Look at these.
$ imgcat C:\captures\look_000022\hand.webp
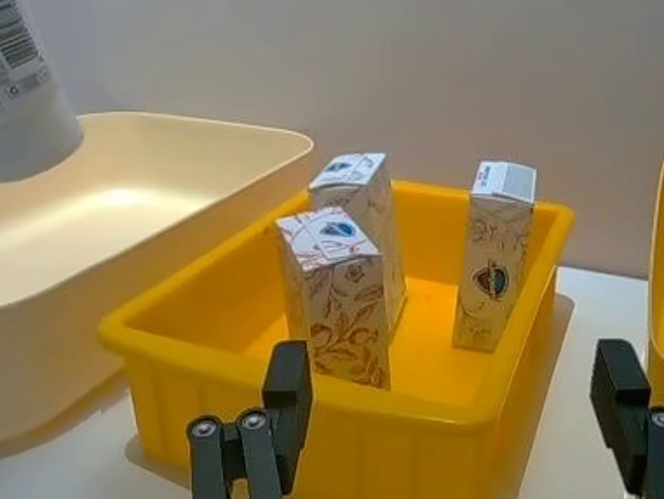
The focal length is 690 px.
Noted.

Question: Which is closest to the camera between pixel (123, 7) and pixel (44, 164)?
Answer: pixel (44, 164)

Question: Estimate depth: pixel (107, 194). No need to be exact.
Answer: 658 mm

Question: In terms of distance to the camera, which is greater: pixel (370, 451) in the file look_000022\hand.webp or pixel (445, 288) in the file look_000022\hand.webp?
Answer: pixel (445, 288) in the file look_000022\hand.webp

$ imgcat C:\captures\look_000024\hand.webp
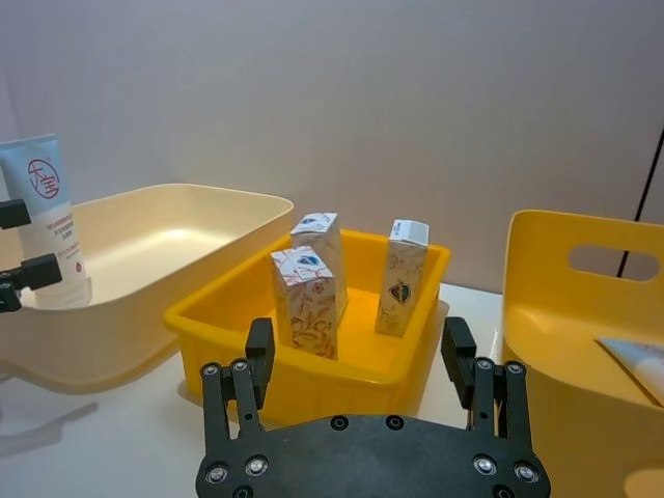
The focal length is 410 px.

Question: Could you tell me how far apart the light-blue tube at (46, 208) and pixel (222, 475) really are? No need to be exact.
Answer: 381 mm

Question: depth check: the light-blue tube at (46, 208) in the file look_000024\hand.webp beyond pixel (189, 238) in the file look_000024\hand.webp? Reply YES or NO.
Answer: NO

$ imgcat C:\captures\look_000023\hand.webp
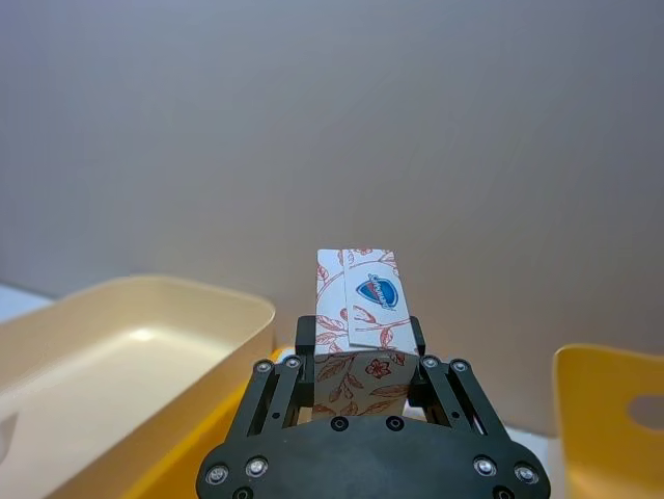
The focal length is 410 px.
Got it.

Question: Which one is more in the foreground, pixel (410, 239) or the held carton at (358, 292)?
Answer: the held carton at (358, 292)

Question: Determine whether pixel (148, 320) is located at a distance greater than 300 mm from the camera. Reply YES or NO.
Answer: YES

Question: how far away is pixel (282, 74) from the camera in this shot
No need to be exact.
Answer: 398 mm

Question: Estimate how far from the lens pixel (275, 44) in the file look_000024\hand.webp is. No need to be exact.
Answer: 504 mm

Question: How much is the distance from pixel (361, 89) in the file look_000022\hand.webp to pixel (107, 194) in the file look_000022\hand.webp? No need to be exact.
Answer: 268 mm

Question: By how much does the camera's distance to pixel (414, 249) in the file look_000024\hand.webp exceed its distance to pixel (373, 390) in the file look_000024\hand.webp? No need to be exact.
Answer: 123 mm

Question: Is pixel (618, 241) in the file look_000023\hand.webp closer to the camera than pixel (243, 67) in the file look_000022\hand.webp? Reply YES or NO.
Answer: YES

